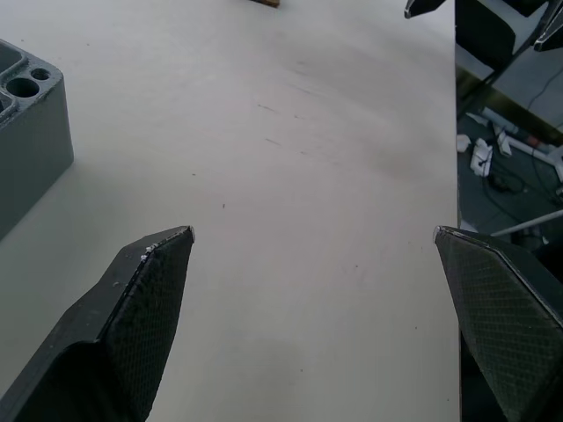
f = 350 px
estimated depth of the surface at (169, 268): 8.0 cm
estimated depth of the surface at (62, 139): 12.3 cm
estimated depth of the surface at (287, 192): 16.8 cm
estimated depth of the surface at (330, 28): 27.2 cm
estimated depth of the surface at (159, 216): 13.5 cm
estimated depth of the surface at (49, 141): 11.6 cm
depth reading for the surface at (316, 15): 27.4 cm
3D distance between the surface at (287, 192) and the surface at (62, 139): 9.5 cm
